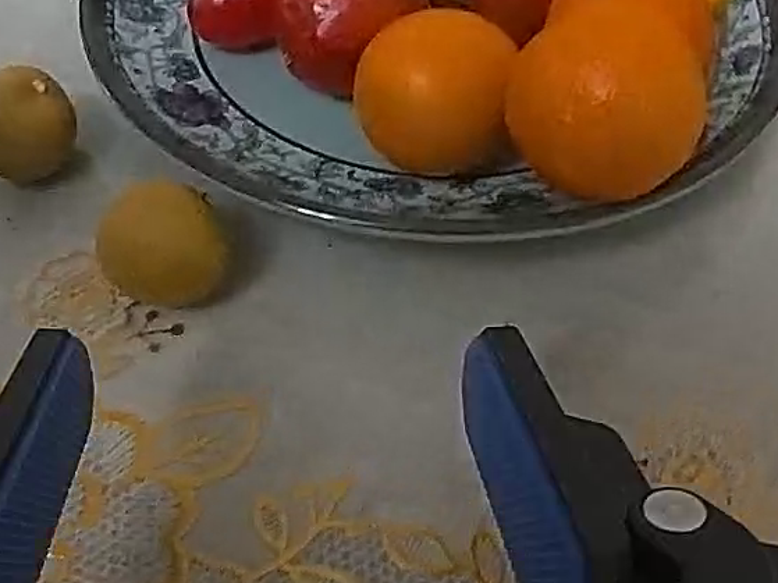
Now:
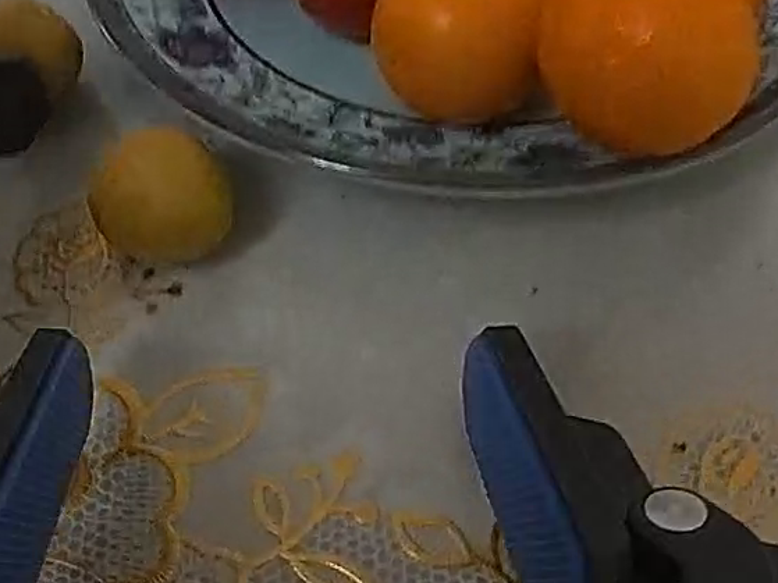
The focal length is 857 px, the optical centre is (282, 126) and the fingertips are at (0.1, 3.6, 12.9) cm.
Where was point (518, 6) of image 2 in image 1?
[488, 67]
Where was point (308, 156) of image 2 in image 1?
[297, 207]
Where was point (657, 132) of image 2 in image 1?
[616, 180]
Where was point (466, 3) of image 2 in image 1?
[441, 65]
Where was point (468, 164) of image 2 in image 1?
[444, 212]
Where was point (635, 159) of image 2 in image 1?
[595, 204]
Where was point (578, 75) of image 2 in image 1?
[542, 130]
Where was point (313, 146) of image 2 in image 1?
[302, 198]
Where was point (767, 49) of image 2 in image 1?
[720, 100]
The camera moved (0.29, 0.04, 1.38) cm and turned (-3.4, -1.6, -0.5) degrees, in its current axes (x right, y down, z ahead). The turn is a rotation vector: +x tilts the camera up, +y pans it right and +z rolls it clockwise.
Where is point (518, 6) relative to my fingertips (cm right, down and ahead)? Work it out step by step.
Match in image 1: (488, 67)
Lens distortion: too large to triangulate
Depth by eye ≈ 13.5 cm
Right of the camera = (x - centre x) × depth / focal length = (518 - 282) × 13.5 / 857 = 3.7 cm
Down from the camera = (y - centre y) × depth / focal length = (6 - 126) × 13.5 / 857 = -1.9 cm
Offset = (right, down, depth) - fingertips = (3.7, -1.9, 13.5) - (0.1, 3.6, 12.9) = (3.6, -5.5, 0.6) cm
If I closed now, would that point be between the fingertips? no
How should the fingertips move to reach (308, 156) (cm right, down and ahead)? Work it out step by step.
Match in image 1: (297, 207)
Lens distortion: too large to triangulate
Depth by eye ≈ 13.7 cm
Right of the camera = (x - centre x) × depth / focal length = (308 - 282) × 13.7 / 857 = 0.4 cm
Down from the camera = (y - centre y) × depth / focal length = (156 - 126) × 13.7 / 857 = 0.5 cm
Offset = (right, down, depth) - fingertips = (0.4, 0.5, 13.7) - (0.1, 3.6, 12.9) = (0.3, -3.1, 0.8) cm
If I closed now, would that point be between the fingertips? no
